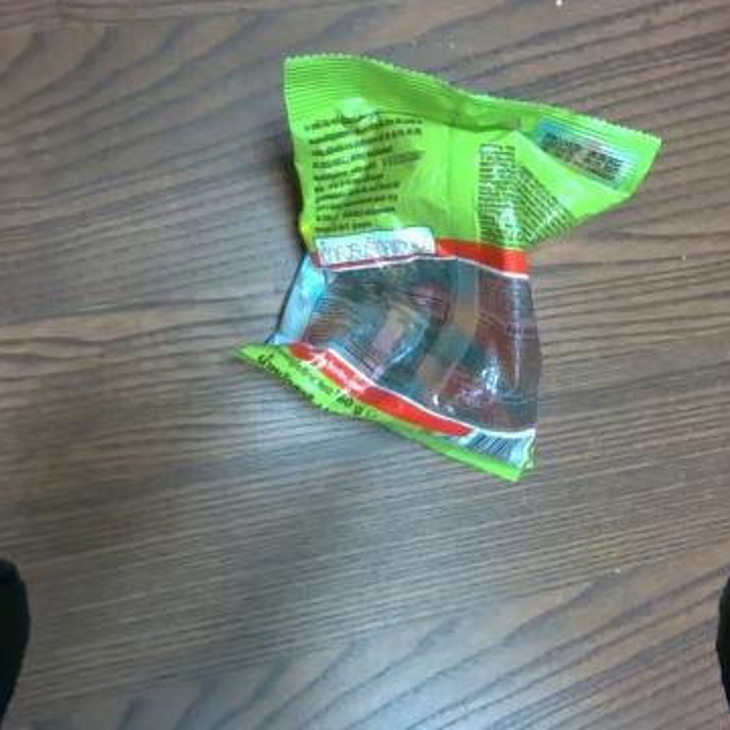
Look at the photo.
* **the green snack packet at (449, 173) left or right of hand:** Right
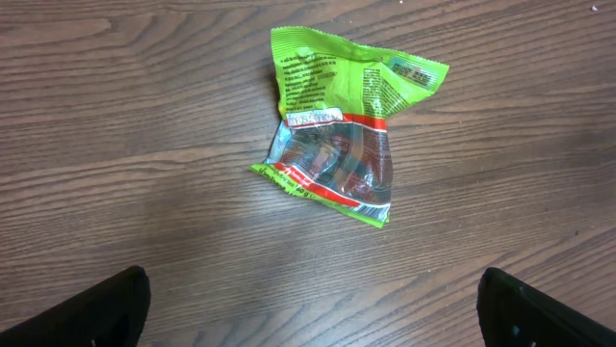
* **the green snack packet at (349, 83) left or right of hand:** Right
